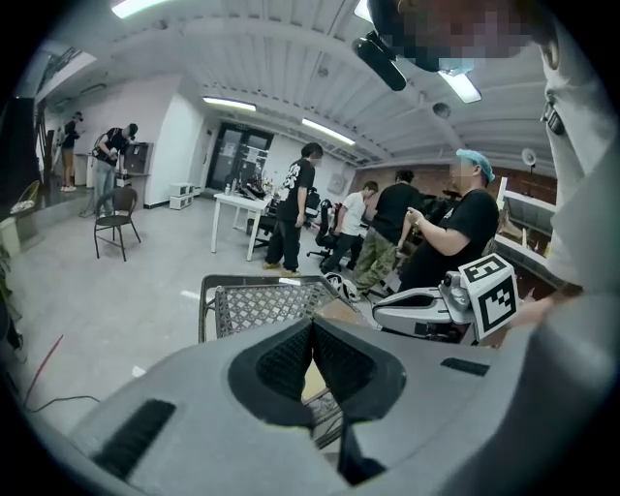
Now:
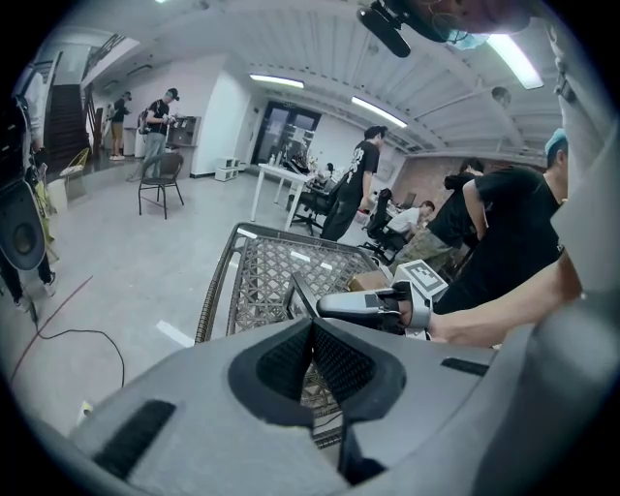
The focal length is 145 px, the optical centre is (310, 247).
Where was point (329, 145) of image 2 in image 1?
[283, 165]
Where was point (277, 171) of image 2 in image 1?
[234, 201]
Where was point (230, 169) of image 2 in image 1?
[184, 196]
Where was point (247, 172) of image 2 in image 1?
[202, 197]
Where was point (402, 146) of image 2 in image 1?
[351, 160]
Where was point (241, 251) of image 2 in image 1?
[214, 307]
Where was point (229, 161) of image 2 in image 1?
[183, 188]
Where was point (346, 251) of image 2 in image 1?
[308, 282]
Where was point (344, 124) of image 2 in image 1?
[296, 143]
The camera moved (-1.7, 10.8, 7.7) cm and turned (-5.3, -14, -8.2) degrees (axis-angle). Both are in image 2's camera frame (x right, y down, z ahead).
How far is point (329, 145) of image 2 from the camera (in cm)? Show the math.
Match in image 1: (283, 165)
Lens distortion: too large to triangulate
Depth by eye ≈ 414.9 cm
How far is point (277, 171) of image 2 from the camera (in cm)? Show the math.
Match in image 1: (234, 201)
Lens distortion: too large to triangulate
Depth by eye ≈ 156.3 cm
